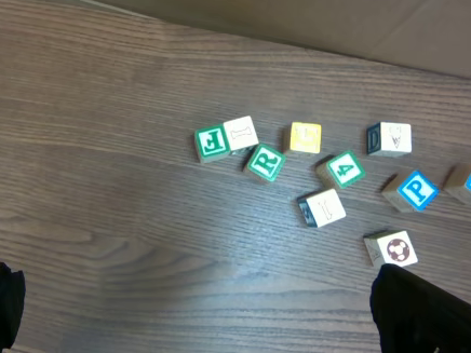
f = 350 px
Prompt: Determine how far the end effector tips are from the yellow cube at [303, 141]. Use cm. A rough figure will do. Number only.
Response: 29

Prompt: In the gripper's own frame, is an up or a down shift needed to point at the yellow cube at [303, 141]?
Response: down

